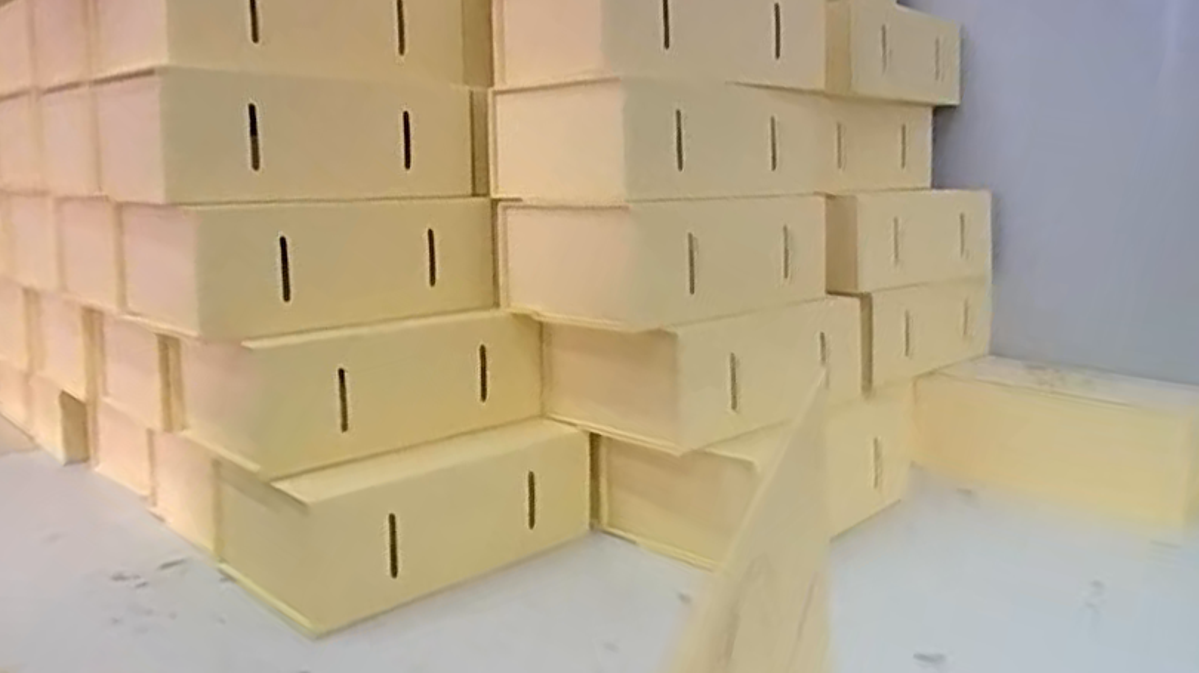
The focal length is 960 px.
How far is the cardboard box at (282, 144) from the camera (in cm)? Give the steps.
Edges: (97, 134), (471, 134)
Actual size ≈ 19.5 cm
Apparent size = 471 − 97 = 374 px
Depth = focal length × actual size ÷ apparent size = 960 × 19.5 ÷ 374 = 50.1 cm
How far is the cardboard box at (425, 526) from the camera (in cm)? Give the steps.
Edges: (216, 554), (590, 503)
Actual size ≈ 19.3 cm
Apparent size = √((590 − 216)² + (554 − 503)²) = 377 px
Depth = focal length × actual size ÷ apparent size = 960 × 19.3 ÷ 377 = 49.1 cm
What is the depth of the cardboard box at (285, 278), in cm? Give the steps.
Edges: (121, 273), (495, 266)
Actual size ≈ 19.6 cm
Apparent size = √((495 − 121)² + (273 − 266)²) = 374 px
Depth = focal length × actual size ÷ apparent size = 960 × 19.6 ÷ 374 = 50.3 cm
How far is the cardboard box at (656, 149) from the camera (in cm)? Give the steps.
Edges: (490, 140), (819, 143)
Actual size ≈ 18.8 cm
Apparent size = √((819 − 490)² + (143 − 140)²) = 329 px
Depth = focal length × actual size ÷ apparent size = 960 × 18.8 ÷ 329 = 54.9 cm
